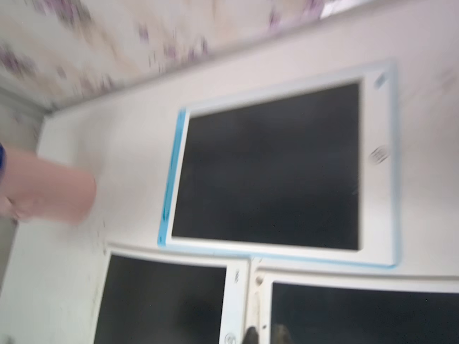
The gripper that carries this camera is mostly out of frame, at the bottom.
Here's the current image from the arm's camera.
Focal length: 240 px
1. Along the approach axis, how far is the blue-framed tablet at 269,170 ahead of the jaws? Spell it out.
Twenty centimetres
